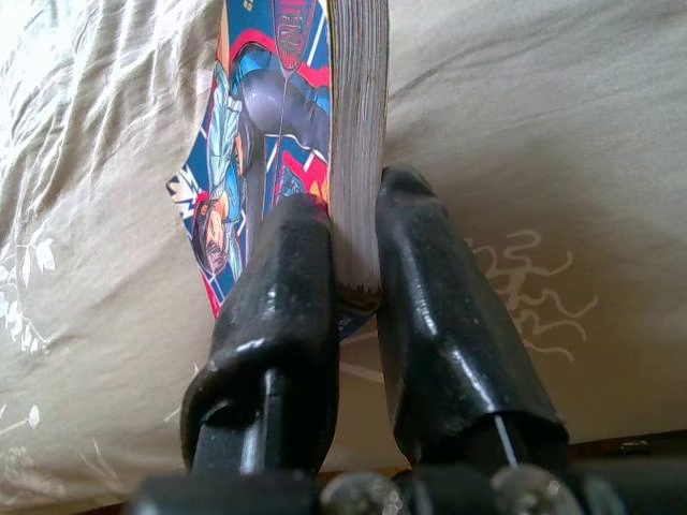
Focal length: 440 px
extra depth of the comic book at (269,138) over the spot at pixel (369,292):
78 mm
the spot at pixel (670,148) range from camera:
134 mm
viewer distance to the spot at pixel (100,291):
322 mm
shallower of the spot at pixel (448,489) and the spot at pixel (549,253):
the spot at pixel (448,489)
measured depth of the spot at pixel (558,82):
152 mm
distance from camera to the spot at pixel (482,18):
169 mm
